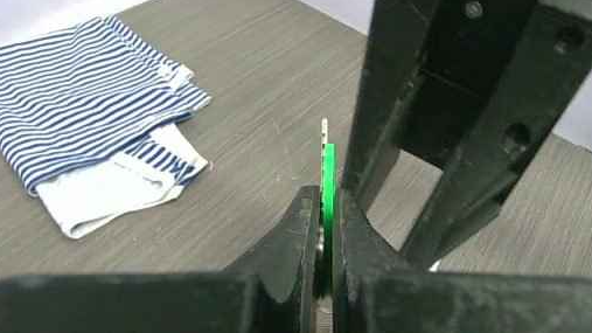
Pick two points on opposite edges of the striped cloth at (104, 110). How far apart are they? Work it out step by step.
Physical span ~ 21.3 cm
Endpoints: (2, 153), (191, 75)
Apparent span = sqrt((191 - 2)**2 + (153 - 75)**2) = 204 px
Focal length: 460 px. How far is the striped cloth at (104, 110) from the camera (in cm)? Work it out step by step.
Depth = focal length * physical span / apparent span = 460 * 21.3 / 204 = 48.0 cm
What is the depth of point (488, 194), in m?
0.155
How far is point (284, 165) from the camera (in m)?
0.493
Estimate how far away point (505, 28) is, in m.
0.148
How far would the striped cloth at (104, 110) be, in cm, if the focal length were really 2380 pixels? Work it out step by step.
Depth = focal length * physical span / apparent span = 2380 * 21.3 / 204 = 248.5 cm
